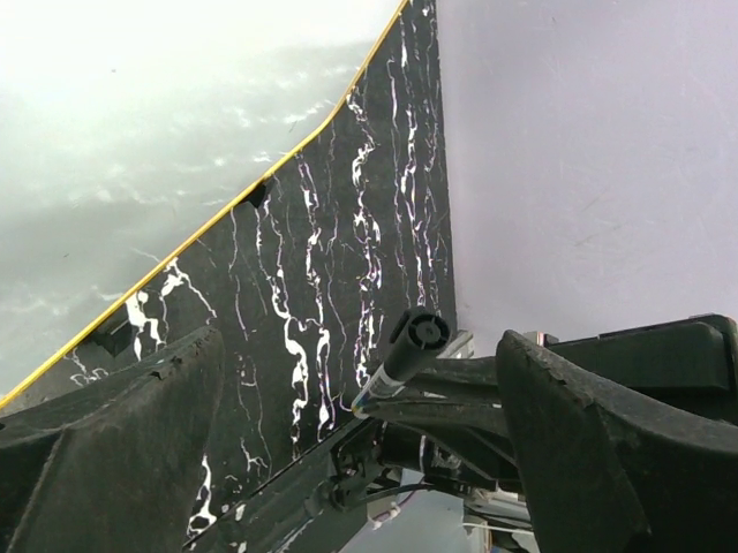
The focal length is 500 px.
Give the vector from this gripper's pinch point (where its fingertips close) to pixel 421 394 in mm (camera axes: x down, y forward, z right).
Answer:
(27, 45, 24)

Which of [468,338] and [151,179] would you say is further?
[468,338]

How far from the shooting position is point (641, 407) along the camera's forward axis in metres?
0.087

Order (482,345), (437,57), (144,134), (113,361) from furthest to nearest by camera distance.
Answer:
(482,345), (437,57), (113,361), (144,134)

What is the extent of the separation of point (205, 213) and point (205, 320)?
0.093 meters

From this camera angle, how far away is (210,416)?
0.135 m

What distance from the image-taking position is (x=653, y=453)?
68 millimetres

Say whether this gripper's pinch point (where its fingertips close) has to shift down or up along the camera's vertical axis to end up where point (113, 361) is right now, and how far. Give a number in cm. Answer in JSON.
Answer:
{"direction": "down", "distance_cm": 3.4}

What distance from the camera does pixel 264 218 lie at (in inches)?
16.59

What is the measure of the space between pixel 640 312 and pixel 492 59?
0.406 metres

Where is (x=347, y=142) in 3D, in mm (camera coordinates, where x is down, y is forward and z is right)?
(-140, 523, -22)

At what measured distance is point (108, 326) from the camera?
0.307 m

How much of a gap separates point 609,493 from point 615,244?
2.177 ft

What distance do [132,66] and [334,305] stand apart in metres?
0.391

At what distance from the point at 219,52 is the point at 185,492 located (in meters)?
0.139

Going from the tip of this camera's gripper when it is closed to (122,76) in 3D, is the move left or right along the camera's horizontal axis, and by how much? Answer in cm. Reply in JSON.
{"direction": "left", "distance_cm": 6.1}

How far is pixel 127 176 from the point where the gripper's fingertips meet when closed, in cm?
10.1

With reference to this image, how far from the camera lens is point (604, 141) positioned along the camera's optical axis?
0.653 m

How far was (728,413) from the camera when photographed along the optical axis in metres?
0.160

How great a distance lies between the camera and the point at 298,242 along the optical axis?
45.9cm

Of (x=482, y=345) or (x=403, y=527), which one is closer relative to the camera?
(x=403, y=527)

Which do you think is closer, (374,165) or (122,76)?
(122,76)

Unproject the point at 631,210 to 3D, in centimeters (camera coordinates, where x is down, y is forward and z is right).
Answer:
(-8.7, 65.3, 34.4)

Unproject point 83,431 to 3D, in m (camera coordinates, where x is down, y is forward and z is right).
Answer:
(0.024, 0.075, -0.044)

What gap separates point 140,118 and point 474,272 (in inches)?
26.68

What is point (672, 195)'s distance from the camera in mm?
625

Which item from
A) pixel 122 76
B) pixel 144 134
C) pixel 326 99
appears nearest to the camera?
pixel 122 76
